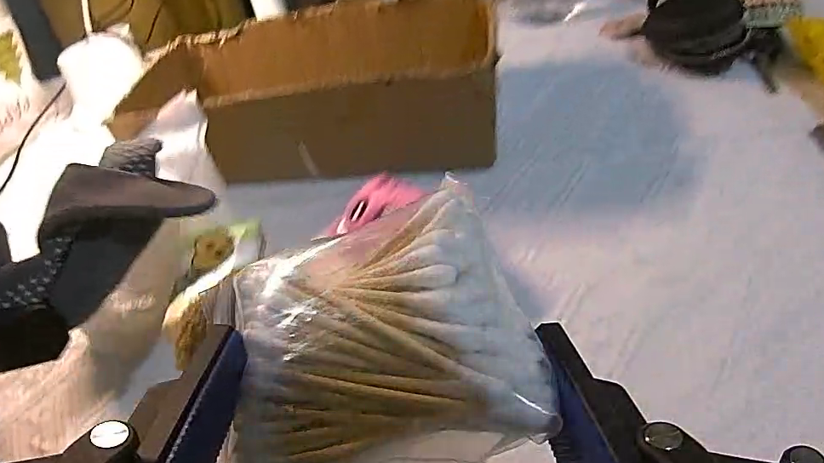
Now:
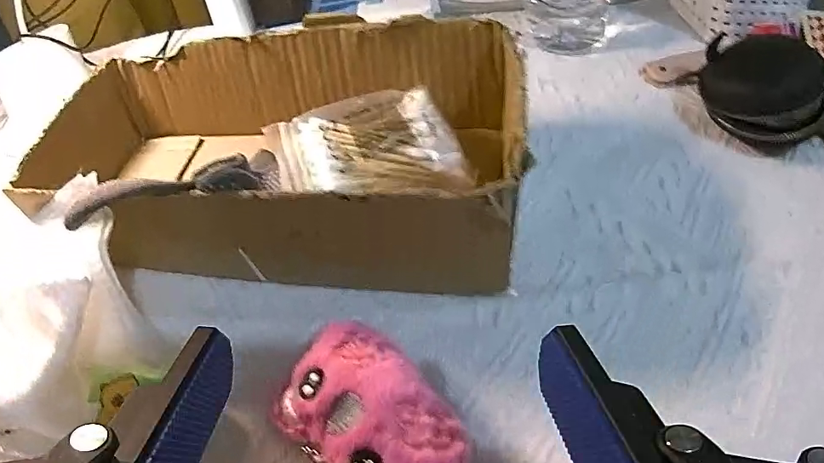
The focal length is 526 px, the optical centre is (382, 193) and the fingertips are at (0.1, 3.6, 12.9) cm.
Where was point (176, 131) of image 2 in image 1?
[235, 89]
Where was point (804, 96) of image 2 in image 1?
[723, 23]
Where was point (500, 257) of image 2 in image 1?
[488, 128]
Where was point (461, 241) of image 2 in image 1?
[459, 110]
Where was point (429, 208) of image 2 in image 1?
[434, 86]
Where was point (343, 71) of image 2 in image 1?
[368, 36]
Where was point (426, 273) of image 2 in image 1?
[436, 146]
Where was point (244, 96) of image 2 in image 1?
[290, 61]
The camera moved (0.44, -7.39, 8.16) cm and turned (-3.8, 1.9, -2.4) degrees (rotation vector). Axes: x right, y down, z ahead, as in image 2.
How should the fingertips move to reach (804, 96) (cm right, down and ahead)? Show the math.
Same point in image 1: (723, 23)
Lens distortion: too large to triangulate
Depth ≈ 20.9 cm
Right of the camera ≈ 22.4 cm
Down from the camera ≈ -5.1 cm
From the fingertips = (right, down, depth) - fingertips = (22.4, -5.1, 20.9) - (0.1, 3.6, 12.9) = (22.3, -8.7, 8.0) cm
If I closed now, would that point be between the fingertips? no
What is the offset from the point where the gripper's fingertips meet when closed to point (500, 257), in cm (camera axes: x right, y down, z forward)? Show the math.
Same point in image 1: (488, 128)
Lens distortion: small
With the camera's turn undone = (488, 128) rotated by (3.8, -1.9, 2.4) degrees = (474, 97)
Disparity in y = 97 - 257 = -160 px
Pixels from centre = 97 - 193 = -96 px
Depth = (focal length * move down - pixels from centre * move ahead) / disparity = (526 * (-7.39) - (-96) * 8.16) / (-160) = (-3887.14 - (-783.36)) / (-160) = -3103.78 / (-160) = 19.4 cm
Right of the camera ≈ 4.5 cm
Down from the camera ≈ 2.4 cm
From the fingertips = (right, down, depth) - fingertips = (4.5, 2.4, 19.4) - (0.1, 3.6, 12.9) = (4.4, -1.2, 6.5) cm
If I closed now, would that point be between the fingertips? no
